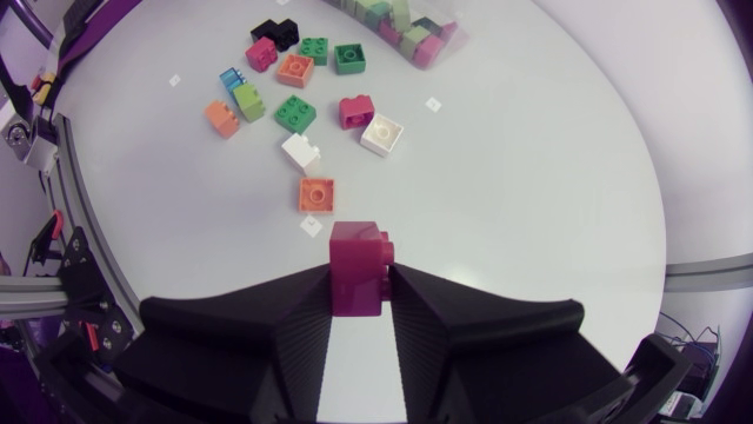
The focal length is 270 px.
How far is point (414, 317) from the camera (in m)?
0.069
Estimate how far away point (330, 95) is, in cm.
28.5
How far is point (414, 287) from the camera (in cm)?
7.2
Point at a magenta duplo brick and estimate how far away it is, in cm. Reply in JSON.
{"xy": [359, 270], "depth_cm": 9.5}
